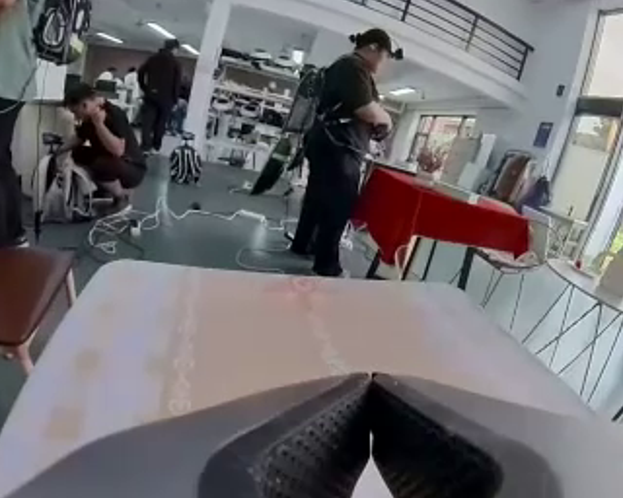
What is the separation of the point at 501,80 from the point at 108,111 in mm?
5561

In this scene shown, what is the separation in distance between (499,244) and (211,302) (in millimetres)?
1443

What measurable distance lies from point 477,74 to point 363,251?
4.09 m

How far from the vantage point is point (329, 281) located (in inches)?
19.14

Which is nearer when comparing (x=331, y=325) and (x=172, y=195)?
(x=331, y=325)

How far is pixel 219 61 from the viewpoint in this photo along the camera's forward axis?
3852 millimetres

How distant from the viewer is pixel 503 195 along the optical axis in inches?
162.12

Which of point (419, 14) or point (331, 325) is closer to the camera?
point (331, 325)

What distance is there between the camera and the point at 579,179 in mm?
3315

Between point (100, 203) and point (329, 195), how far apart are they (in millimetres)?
1742

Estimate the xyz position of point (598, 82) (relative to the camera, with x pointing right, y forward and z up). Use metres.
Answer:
(4.458, 2.858, 2.656)

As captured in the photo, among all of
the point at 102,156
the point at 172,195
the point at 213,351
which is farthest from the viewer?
the point at 172,195

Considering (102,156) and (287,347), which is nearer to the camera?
(287,347)

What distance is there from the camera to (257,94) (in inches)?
164.28

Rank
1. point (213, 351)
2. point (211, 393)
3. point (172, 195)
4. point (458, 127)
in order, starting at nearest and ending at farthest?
point (211, 393) → point (213, 351) → point (172, 195) → point (458, 127)

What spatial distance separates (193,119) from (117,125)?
2.36 m

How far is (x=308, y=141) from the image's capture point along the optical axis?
1660 mm

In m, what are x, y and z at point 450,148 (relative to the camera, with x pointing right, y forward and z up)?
(2.965, 5.628, 2.179)

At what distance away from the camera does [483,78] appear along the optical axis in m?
4.00

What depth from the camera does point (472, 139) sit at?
5.13m

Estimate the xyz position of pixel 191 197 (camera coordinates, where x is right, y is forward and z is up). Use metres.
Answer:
(-1.150, 2.752, 0.478)

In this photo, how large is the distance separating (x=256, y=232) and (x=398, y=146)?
7.33 m

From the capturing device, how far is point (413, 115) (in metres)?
7.62
